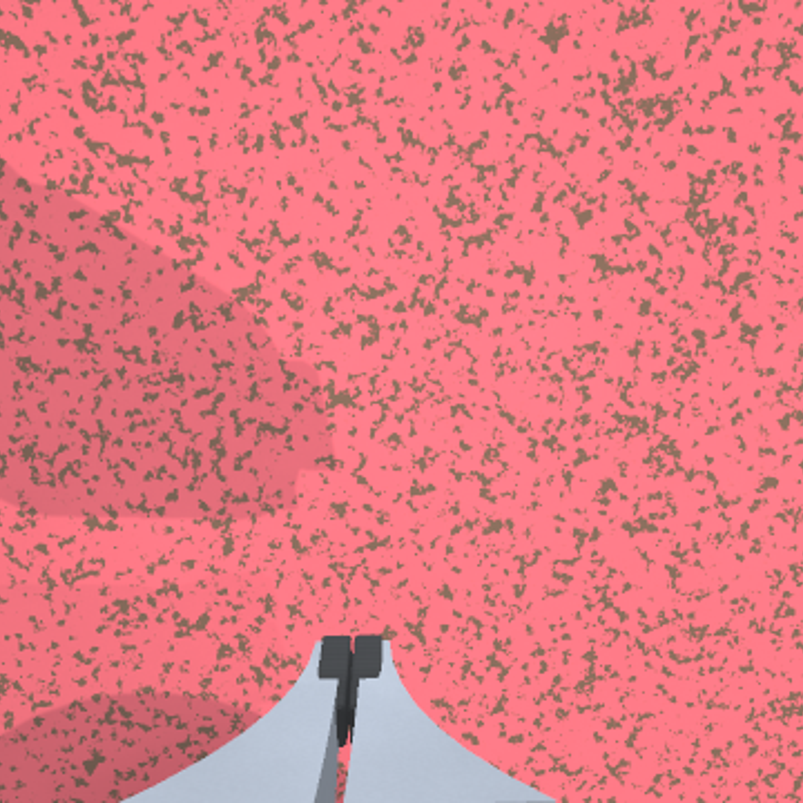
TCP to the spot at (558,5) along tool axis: 3.1 inches.
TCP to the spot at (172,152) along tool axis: 2.7 inches.
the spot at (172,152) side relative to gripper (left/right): Left.
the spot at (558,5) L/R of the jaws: Right.
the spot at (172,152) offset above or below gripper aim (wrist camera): 3.7 inches up.
